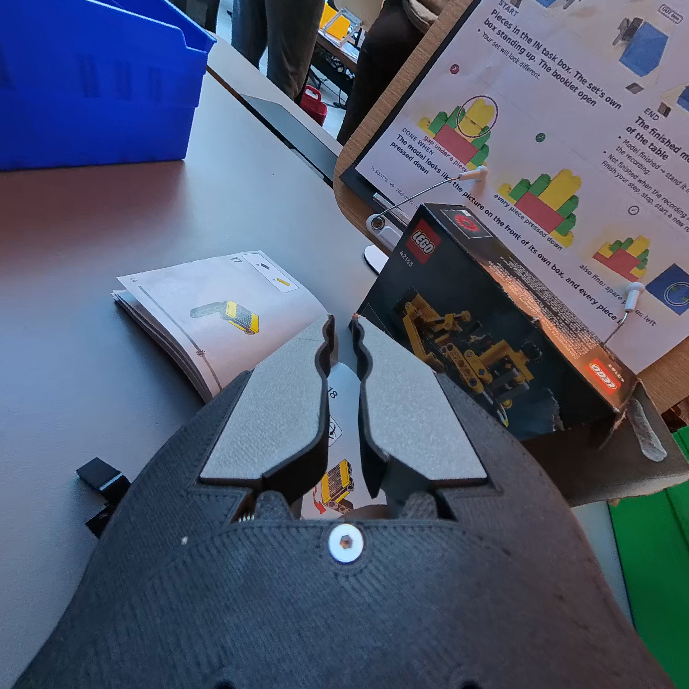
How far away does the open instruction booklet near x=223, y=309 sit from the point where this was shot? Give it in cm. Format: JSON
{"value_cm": 17.1}
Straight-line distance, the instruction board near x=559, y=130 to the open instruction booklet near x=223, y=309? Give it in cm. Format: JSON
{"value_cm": 27.6}
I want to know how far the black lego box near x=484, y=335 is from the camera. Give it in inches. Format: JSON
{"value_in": 6.3}
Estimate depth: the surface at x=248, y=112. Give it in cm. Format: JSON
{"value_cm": 44.9}
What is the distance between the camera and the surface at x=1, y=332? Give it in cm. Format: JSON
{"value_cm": 14.1}
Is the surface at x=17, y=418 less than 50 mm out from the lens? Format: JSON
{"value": false}
